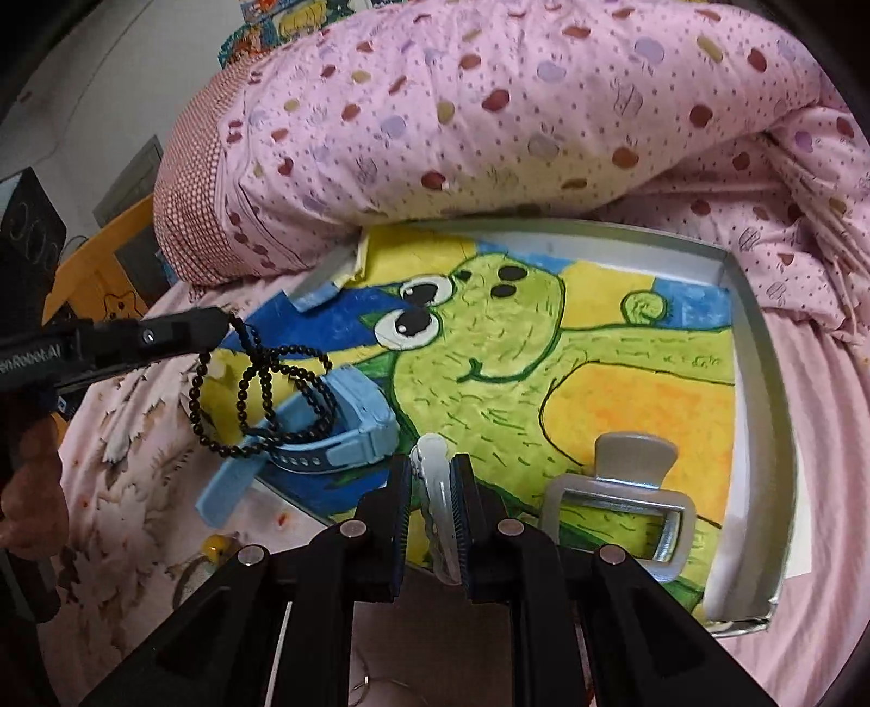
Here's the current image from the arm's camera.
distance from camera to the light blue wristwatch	0.15 m.
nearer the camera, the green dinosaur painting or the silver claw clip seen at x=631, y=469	The silver claw clip.
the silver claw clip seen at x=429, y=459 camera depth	0.12 m.
